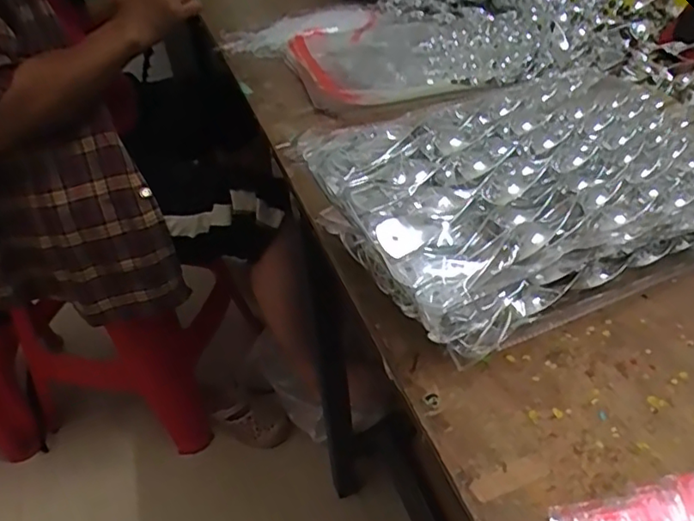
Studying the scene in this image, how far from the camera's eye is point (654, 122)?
1.453 feet

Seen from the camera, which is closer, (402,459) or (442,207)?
(442,207)

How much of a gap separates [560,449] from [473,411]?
0.055 m

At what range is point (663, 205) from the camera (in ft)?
1.298

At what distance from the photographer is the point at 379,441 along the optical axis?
3.386 ft

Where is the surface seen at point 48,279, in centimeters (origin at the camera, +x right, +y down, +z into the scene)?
(-41.8, 2.7, 83.5)

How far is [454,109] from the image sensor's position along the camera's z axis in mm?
473

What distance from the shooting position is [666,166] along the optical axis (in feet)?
1.376

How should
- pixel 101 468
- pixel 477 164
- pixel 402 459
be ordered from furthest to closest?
1. pixel 101 468
2. pixel 402 459
3. pixel 477 164

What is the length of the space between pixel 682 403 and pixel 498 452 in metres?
0.126

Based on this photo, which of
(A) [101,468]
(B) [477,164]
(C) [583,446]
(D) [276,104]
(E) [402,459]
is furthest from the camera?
(A) [101,468]

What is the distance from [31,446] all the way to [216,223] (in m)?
0.676

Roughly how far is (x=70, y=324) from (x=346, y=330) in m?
0.631

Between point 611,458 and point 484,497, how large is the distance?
81 millimetres

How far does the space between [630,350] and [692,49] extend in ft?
1.598

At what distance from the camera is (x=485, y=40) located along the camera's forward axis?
31.32 inches

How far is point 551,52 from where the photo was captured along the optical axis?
0.734m

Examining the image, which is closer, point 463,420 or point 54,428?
point 463,420

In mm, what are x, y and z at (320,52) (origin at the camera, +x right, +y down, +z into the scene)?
(-42, -338, 952)

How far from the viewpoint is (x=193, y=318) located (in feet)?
3.788

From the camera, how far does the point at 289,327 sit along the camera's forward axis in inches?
40.74

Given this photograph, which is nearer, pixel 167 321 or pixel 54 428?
pixel 167 321

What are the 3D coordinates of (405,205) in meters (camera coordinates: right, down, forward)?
(0.037, -0.034, 0.365)
